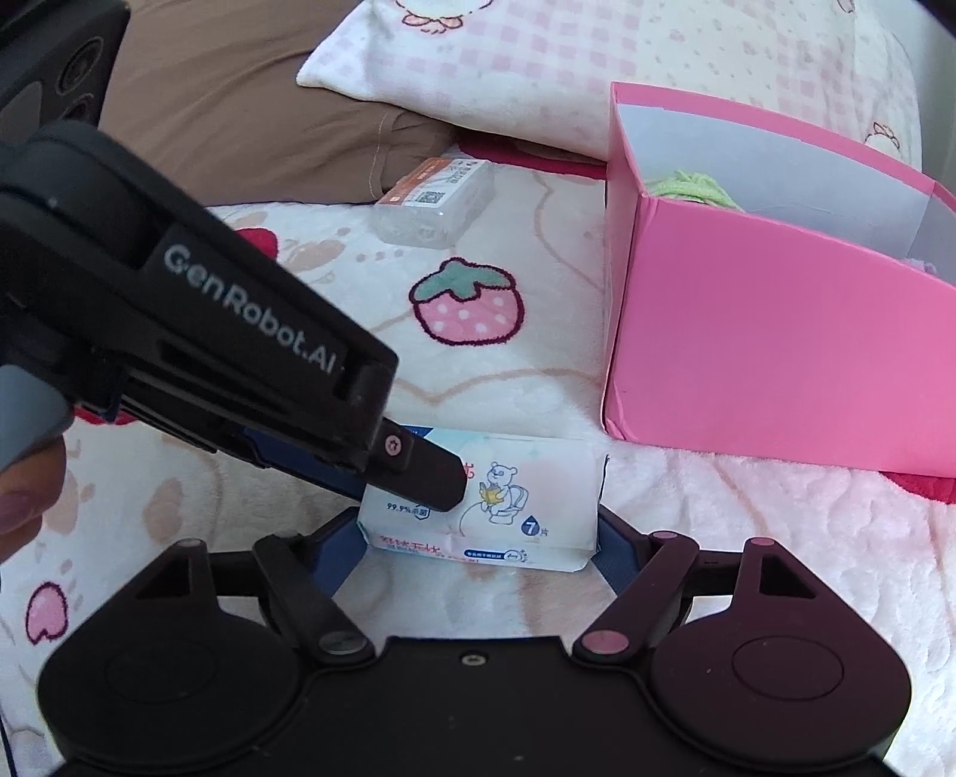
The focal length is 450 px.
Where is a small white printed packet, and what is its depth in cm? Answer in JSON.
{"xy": [529, 508], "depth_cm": 12.8}
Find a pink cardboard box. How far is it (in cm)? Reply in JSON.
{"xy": [775, 330], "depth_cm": 11.7}
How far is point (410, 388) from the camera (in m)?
0.21
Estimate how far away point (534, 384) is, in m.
0.20
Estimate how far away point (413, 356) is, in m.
0.22
